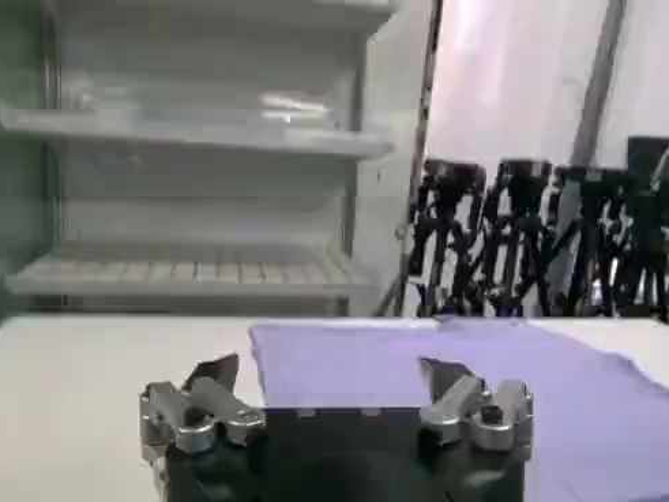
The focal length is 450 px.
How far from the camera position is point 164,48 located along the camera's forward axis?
129.5cm

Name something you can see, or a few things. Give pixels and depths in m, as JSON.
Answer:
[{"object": "shirt", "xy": [587, 404], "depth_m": 0.590}]

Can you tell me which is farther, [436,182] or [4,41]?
[436,182]

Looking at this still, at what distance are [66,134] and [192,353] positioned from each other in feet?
2.234

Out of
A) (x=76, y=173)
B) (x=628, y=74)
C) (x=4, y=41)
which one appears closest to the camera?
(x=4, y=41)

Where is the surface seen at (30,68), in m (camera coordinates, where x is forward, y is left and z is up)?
(1.106, 0.787, 0.471)

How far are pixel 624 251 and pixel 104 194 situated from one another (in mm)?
1703

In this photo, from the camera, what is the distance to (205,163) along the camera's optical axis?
1372 millimetres

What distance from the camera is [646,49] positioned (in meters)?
1.961

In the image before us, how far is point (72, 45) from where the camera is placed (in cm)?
122.5

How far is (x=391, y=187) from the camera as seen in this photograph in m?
1.207

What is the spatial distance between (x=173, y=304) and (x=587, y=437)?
1181mm

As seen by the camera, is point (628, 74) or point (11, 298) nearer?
point (11, 298)

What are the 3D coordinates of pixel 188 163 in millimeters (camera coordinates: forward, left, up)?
(1359, 451, 270)

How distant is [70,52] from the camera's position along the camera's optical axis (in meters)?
1.227

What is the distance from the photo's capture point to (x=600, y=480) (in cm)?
44.6

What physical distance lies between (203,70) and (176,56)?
8.6 centimetres

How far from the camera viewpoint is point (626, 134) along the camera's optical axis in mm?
2042
